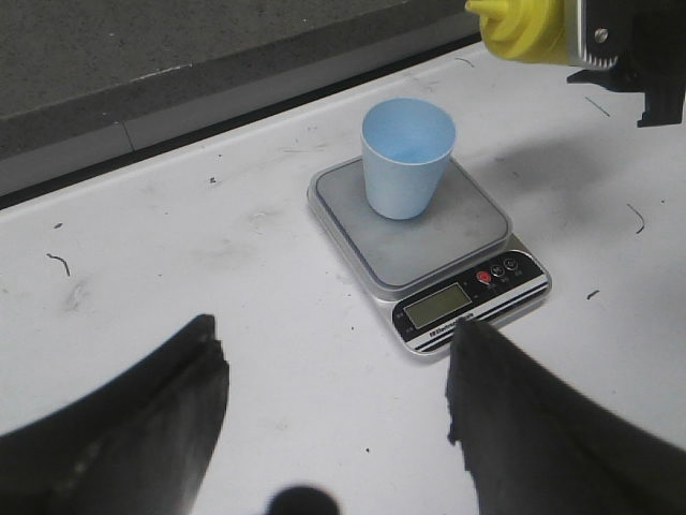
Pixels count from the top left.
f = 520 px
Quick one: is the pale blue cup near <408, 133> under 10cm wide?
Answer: Yes.
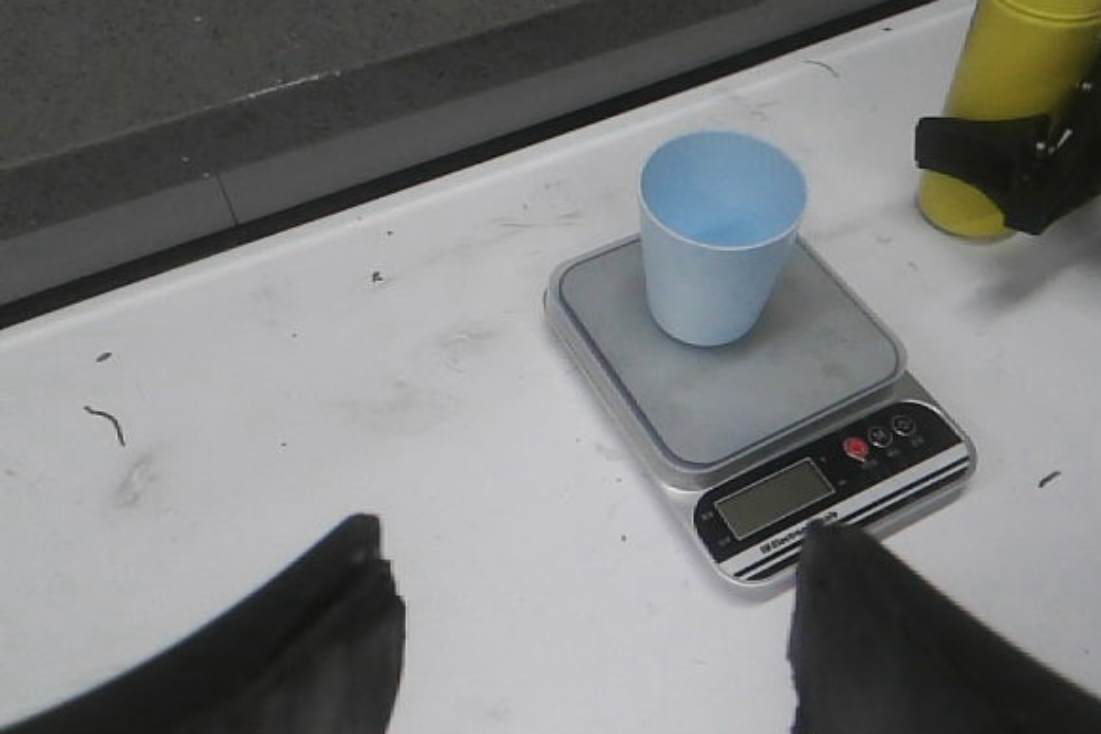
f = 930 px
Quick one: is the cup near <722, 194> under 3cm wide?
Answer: No.
